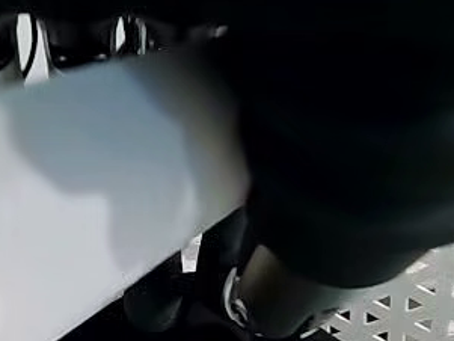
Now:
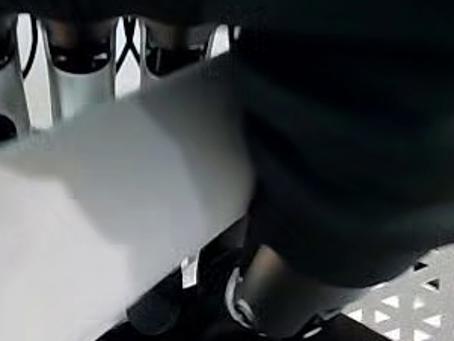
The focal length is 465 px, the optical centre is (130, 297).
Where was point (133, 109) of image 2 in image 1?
moved
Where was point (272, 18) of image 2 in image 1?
on the gripper
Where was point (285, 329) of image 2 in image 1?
on the gripper
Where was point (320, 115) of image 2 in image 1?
on the gripper
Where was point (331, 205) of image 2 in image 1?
on the gripper
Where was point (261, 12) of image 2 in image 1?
on the gripper
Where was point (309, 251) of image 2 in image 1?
on the gripper
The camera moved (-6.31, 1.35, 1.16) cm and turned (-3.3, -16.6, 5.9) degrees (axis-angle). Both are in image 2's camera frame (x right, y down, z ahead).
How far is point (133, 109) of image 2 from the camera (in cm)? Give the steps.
Same point in image 1: it moved, so can't triangulate
Estimated depth ≈ 7.3 cm
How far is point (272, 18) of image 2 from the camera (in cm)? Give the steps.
Same point in image 1: it moves with the camera, so can't triangulate
Estimated depth ≈ 6.2 cm
